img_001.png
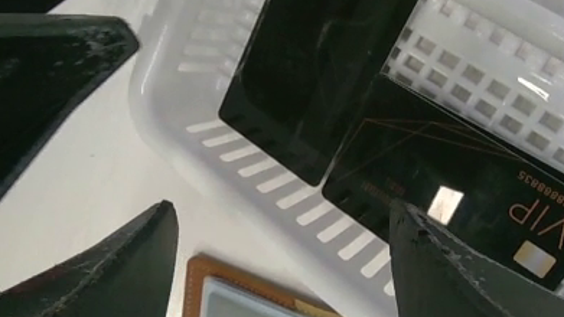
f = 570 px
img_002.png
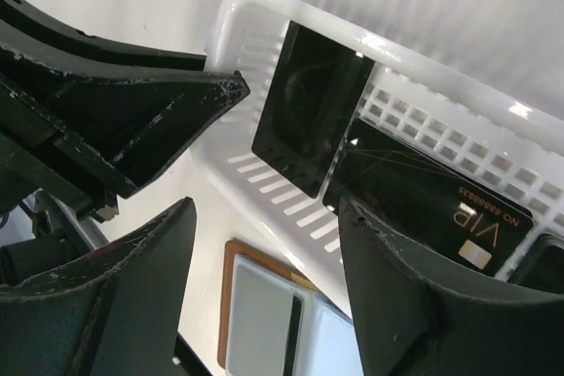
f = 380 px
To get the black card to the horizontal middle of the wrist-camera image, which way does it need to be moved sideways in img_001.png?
left

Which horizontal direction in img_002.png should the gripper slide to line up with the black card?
right

